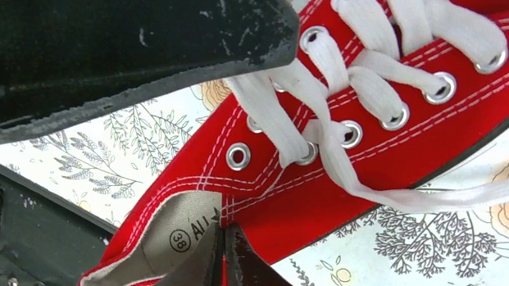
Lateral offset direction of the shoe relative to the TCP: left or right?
right
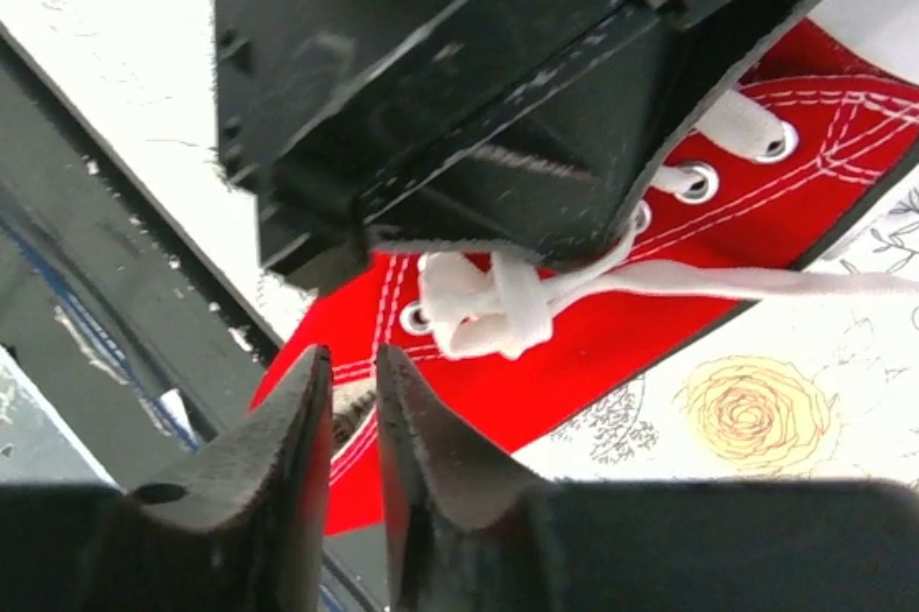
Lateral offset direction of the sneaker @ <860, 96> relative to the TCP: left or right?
right
